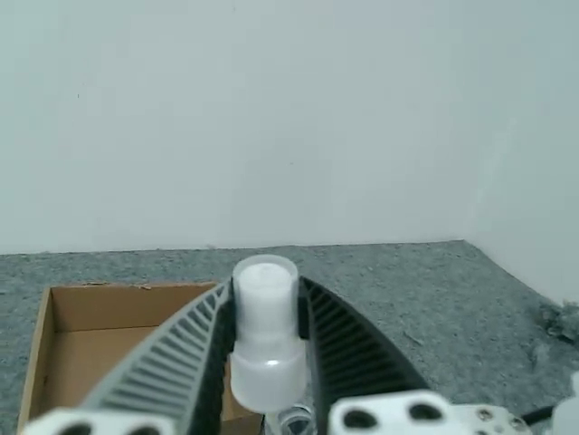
the spot at (432,144) further from lens than the spot at (227,14)
=> Yes.
What margin of depth does the spot at (573,169) have over the spot at (314,79) in centimeters?
=> Approx. 9 cm.
Give the depth of the spot at (157,193) relative to the camera. Report lengths in centimeters.
=> Approx. 58 cm.
For this photo, is the spot at (530,202) or the spot at (37,114) closer to the camera?
=> The spot at (37,114).
Can you estimate how far the spot at (37,114) is from the spot at (314,79) in centimeters?
=> Approx. 35 cm.
